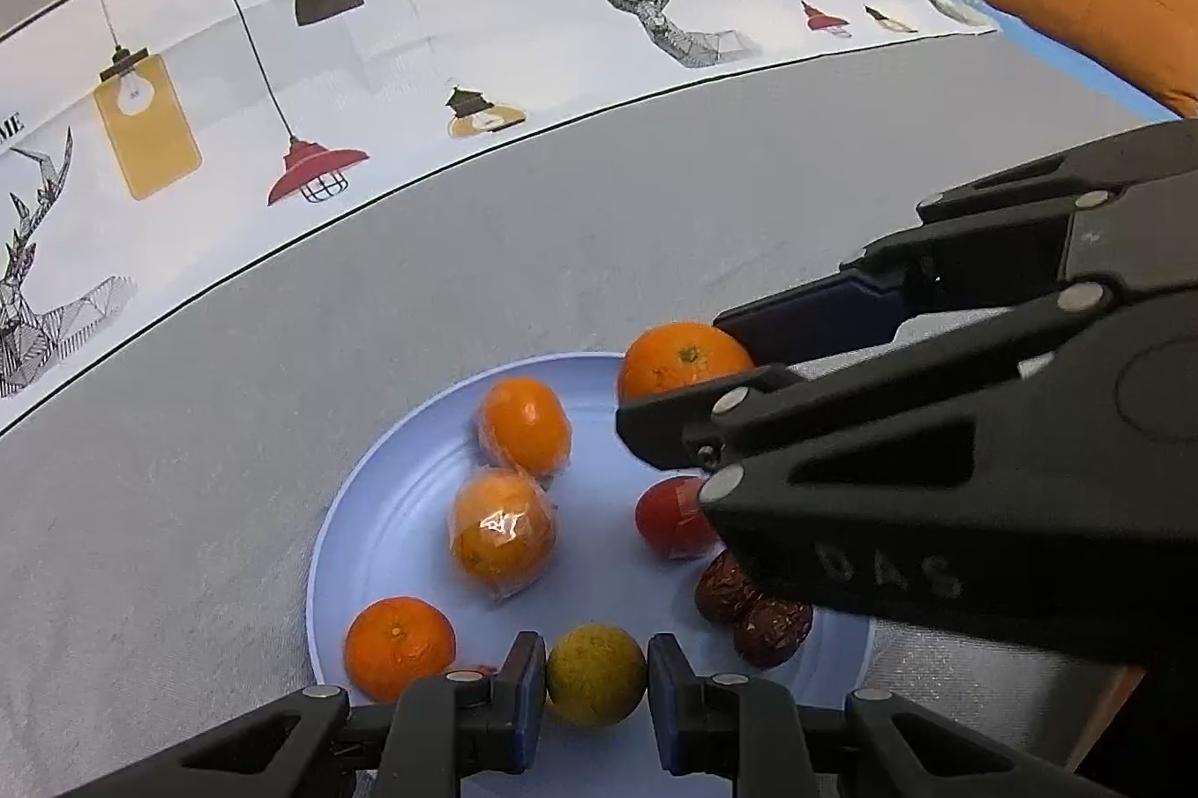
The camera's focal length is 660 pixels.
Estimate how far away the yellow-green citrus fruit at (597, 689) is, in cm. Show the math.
Physical size ~ 2.5 cm
Edge pixels: (597, 623), (597, 728)
Size in the image = 728 - 623 = 105 px
Depth = focal length * physical size / size in the image = 660 * 2.5 / 105 = 15.7 cm
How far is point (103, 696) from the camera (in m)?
0.208
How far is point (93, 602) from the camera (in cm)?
23.1
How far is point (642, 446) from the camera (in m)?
0.152
